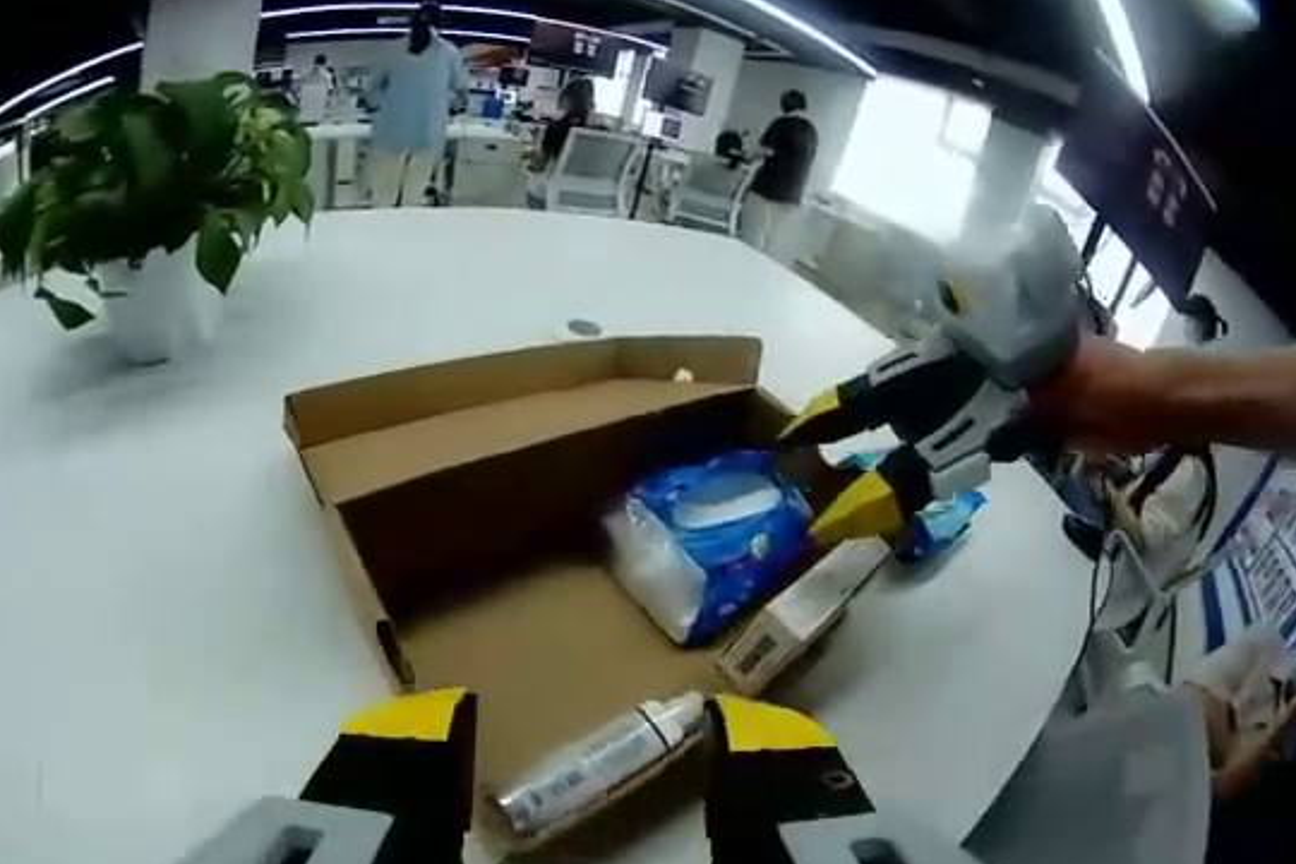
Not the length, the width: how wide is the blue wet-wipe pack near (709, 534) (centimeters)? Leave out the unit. 9.6
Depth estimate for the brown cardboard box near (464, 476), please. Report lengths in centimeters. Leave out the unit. 23.0
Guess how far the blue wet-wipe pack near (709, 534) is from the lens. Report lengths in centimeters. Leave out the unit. 27.2
